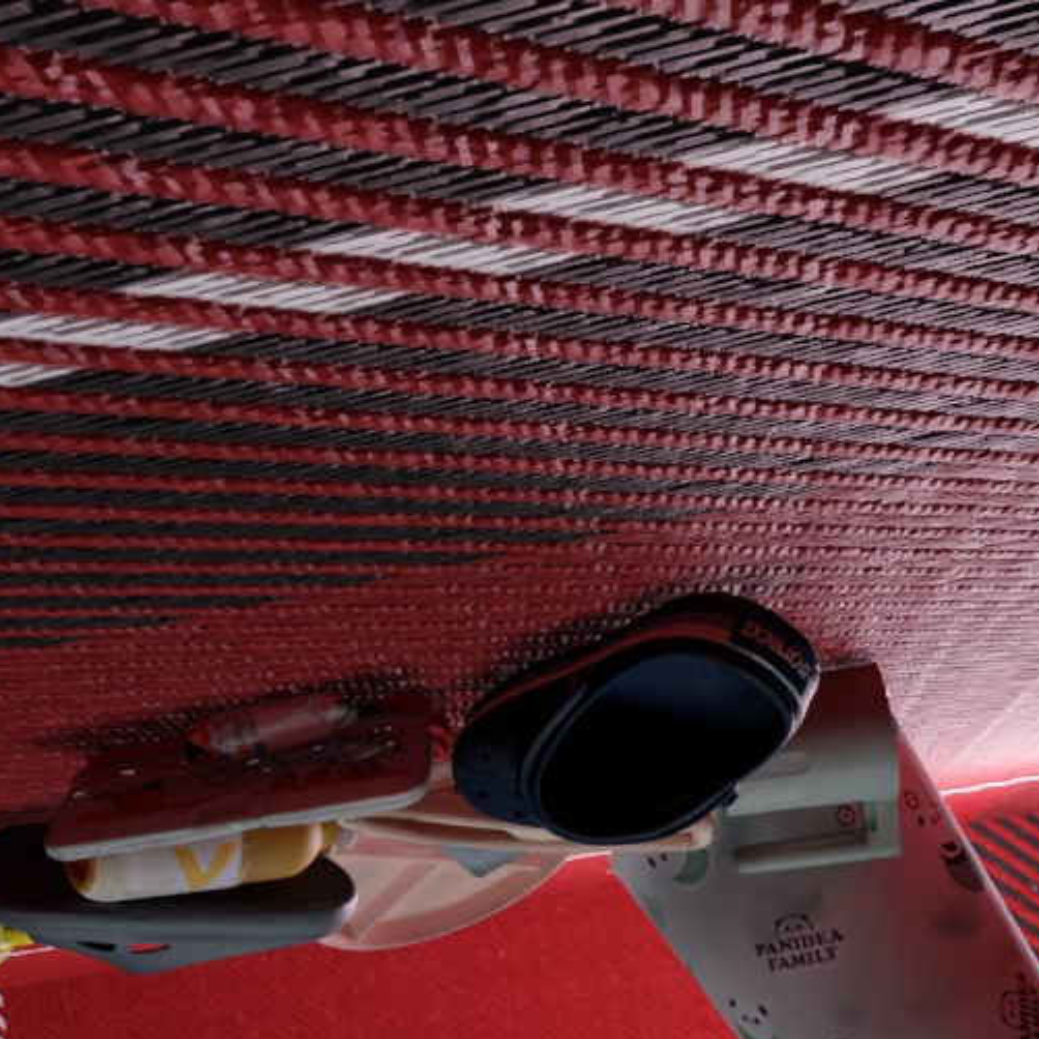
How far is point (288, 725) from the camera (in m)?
0.941
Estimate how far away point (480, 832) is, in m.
1.091
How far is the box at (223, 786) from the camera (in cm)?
100.3
